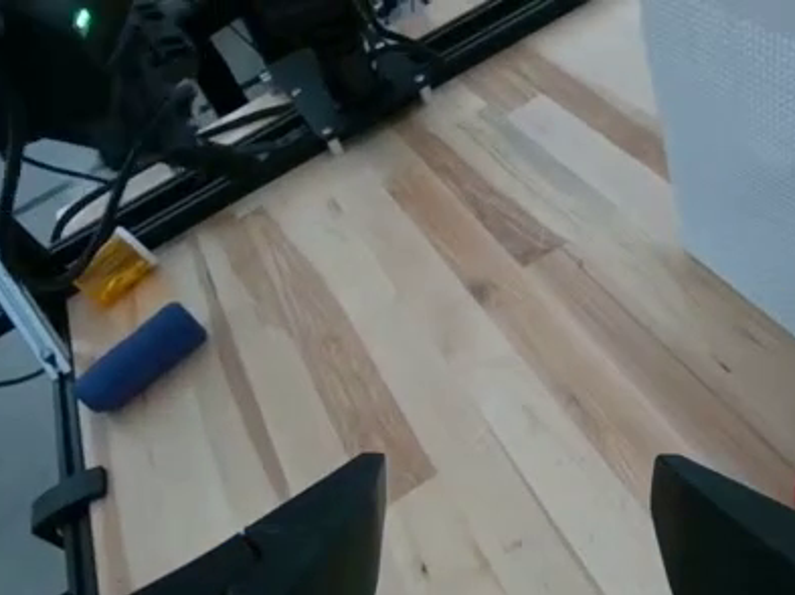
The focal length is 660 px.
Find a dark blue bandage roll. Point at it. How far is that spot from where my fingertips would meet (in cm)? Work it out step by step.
Where the fingertips would meet: at (523, 480), depth ≈ 10.9 cm
Dark blue bandage roll: at (166, 336), depth ≈ 53.0 cm
Forward = object depth - fingertip depth = 53.0 - 10.9 = 42.1 cm
Right of the fingertips ≈ -24.7 cm
Down from the fingertips ≈ -4.4 cm
Straight-line distance = √(forward² + right² + down²) = √(42.1² + (-24.7)² + (-4.4)²) = 49.0 cm
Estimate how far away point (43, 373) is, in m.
0.598
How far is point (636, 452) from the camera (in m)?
0.383
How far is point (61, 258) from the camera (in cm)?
67.9
